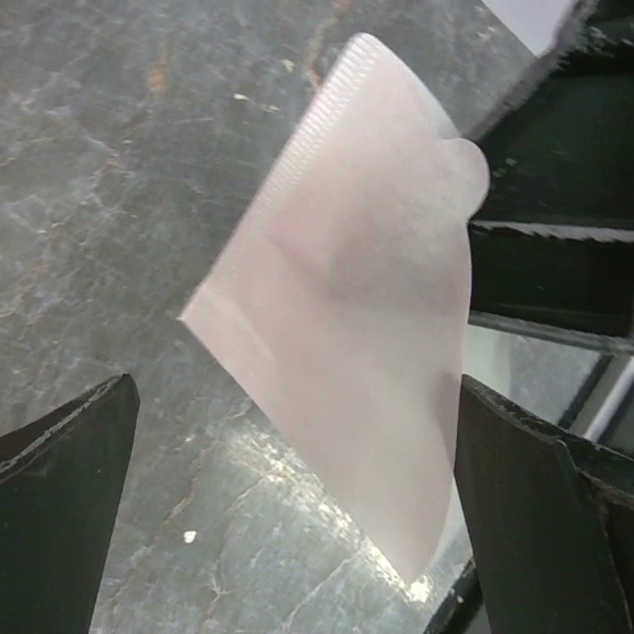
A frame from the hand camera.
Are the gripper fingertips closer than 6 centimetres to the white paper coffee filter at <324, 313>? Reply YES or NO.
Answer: YES
